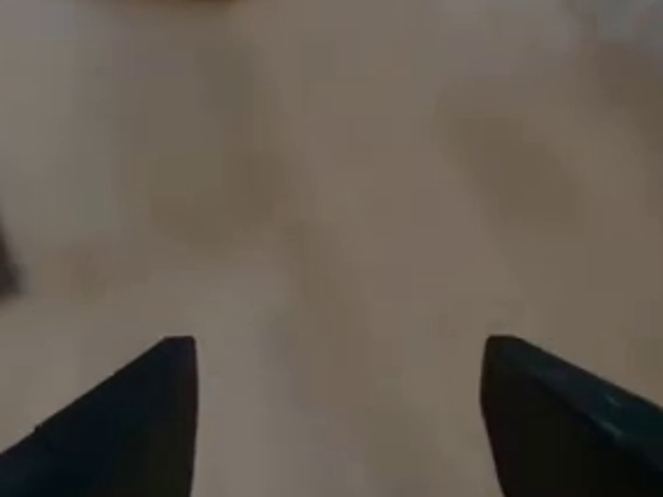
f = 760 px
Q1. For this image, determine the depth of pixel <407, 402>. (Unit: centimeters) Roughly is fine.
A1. Close to 29 cm.

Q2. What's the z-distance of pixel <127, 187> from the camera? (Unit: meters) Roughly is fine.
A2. About 0.33 m from the camera.

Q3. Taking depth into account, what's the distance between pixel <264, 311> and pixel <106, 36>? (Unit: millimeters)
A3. 169 mm

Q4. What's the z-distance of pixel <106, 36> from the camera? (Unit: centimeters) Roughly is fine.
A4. Approximately 37 cm.

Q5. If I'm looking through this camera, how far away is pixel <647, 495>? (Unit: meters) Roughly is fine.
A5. 0.07 m from the camera.

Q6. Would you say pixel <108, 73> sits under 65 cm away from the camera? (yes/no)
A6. yes

